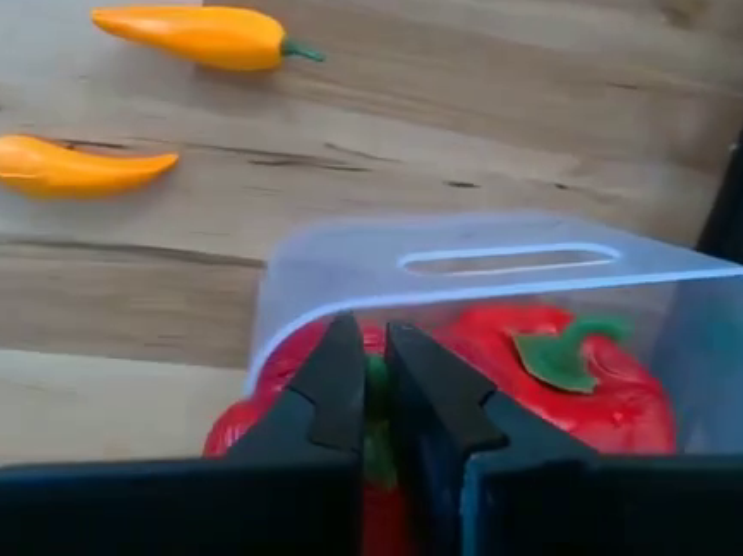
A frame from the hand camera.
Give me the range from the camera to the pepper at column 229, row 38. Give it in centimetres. 16.0
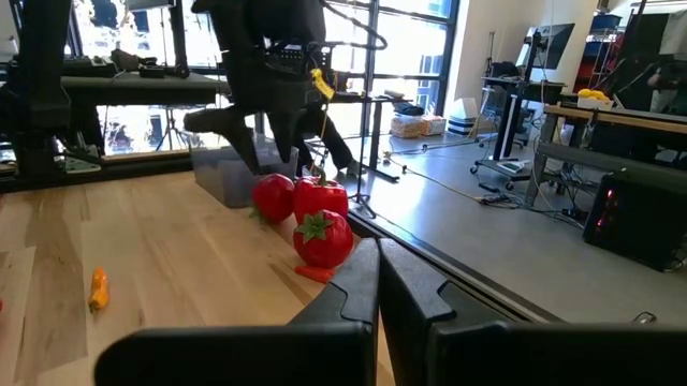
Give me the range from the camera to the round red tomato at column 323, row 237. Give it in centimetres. 38.6
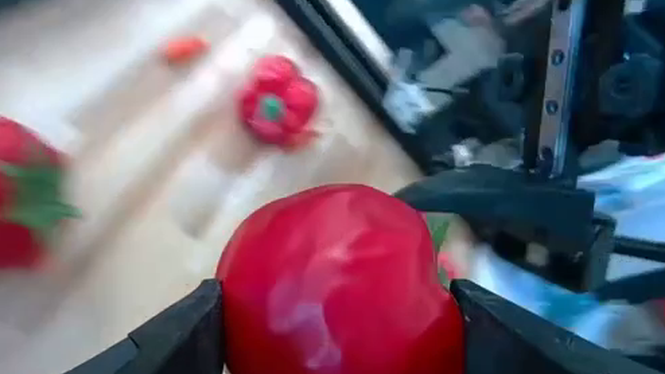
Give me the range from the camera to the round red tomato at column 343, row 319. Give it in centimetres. 8.6
